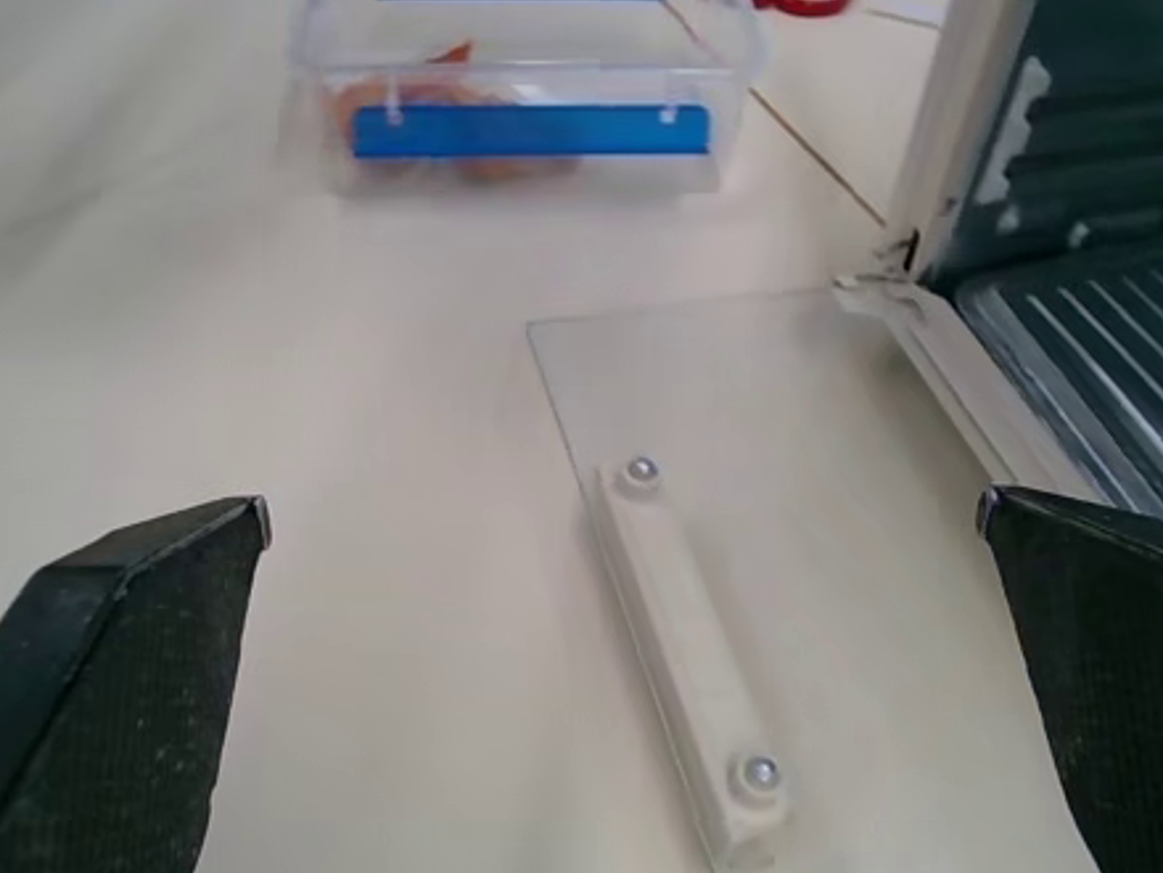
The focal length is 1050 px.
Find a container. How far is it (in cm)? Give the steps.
Position in the image: (485, 93)
Opposite edges: (294, 61), (762, 65)
Apparent size = sqrt((762 - 294)**2 + (65 - 61)**2) = 468 px
Real size ~ 19.6 cm
Distance from the camera = focal length * real size / apparent size = 1050 * 19.6 / 468 = 44.0 cm
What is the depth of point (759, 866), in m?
0.27
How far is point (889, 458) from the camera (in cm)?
36.3
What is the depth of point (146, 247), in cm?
44.1
